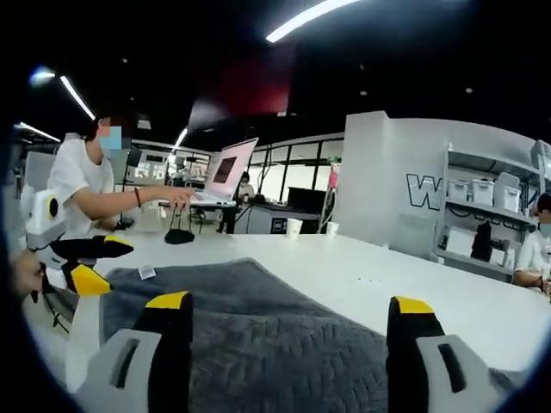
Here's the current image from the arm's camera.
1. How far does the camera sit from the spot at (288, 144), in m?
4.63
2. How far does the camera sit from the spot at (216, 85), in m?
0.67
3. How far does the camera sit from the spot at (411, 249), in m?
1.59
